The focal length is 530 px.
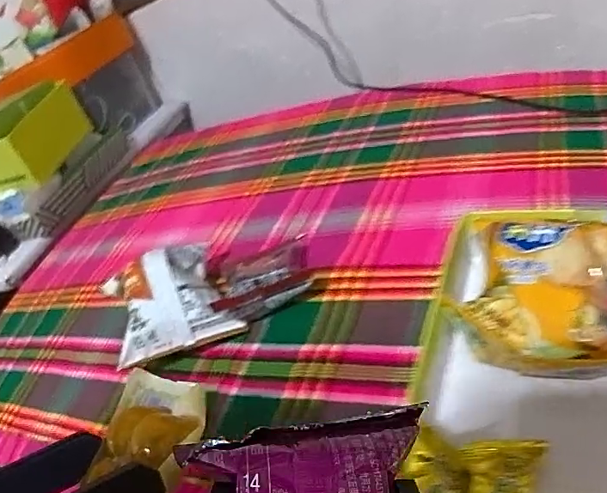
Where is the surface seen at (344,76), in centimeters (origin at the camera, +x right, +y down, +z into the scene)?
(6.5, -28.1, 83.6)

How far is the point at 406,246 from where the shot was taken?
0.353 metres

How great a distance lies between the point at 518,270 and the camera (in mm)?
220

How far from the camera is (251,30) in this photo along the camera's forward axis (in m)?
0.838

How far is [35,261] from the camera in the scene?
26.49 inches

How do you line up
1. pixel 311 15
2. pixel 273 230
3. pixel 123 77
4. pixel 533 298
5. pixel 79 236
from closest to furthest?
pixel 533 298, pixel 273 230, pixel 79 236, pixel 311 15, pixel 123 77

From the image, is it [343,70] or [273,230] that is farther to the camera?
[343,70]

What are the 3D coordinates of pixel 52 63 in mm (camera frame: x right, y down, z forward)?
(-395, -313, 754)

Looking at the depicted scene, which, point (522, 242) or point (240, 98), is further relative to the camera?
point (240, 98)

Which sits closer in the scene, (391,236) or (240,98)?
(391,236)

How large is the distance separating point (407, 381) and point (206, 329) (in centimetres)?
14.2

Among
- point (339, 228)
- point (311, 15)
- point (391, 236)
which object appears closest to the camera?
point (391, 236)

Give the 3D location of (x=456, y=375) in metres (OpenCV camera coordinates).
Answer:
(0.076, 0.062, 0.249)

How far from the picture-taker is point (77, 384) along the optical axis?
0.369 meters

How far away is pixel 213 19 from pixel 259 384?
739 mm

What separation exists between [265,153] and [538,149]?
0.289 metres

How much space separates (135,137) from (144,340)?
0.633 metres

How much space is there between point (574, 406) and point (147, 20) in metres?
0.932

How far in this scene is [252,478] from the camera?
0.105m

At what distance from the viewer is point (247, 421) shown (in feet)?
0.918

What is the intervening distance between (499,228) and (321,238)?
0.170 m

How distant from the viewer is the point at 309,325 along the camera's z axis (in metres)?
0.325

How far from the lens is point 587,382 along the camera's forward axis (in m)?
0.217
